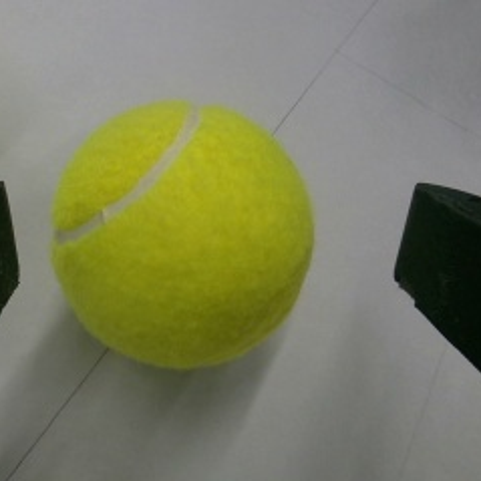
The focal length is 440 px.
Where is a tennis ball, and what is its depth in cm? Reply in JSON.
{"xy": [184, 212], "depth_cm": 8.3}
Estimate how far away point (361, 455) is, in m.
0.129
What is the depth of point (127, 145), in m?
0.090
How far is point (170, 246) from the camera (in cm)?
8.3
